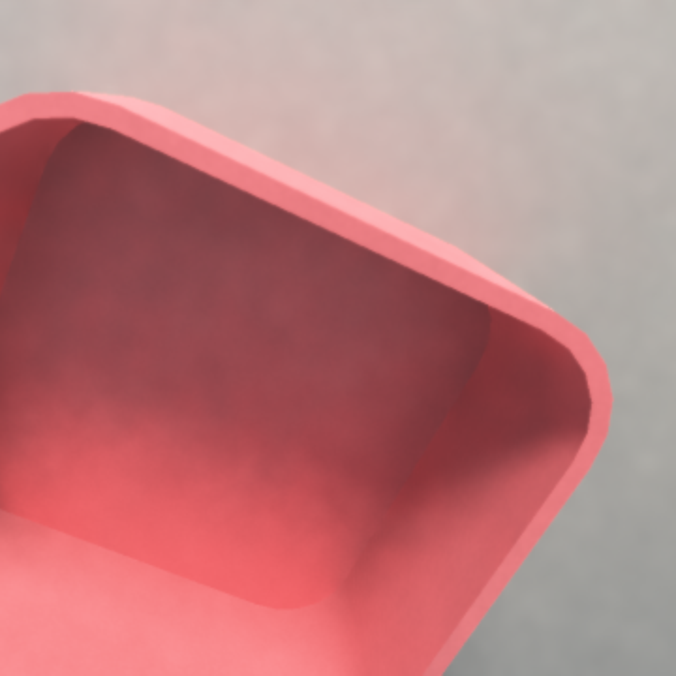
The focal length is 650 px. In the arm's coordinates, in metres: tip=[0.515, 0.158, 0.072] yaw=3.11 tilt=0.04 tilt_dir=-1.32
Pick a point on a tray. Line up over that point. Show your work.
Tray: at (194, 417)
Where the gripper would land: (230, 629)
Offset right in the picture ≈ -0.008 m
Offset up in the picture ≈ 0.055 m
Picture right, in the arm's axes = (cos(yaw), sin(yaw)) = (cos(3.11), sin(3.11)) = (-1.000, 0.032)
Picture up, in the arm's axes = (-sin(yaw), cos(yaw)) = (-0.032, -1.000)
Move = offset right · picture right + offset up · picture up = -0.008 · (-1.000, 0.032) + 0.055 · (-0.032, -1.000) = (0.006, -0.055) m
Target = tip + move = (0.515, 0.158) + (0.006, -0.055) = (0.521, 0.103) m
Distance to move = √(0.006² + (-0.055)²) = 0.055 m
Already lined up (within 0.02 m)? 0.055 ≥ 0.02, so no
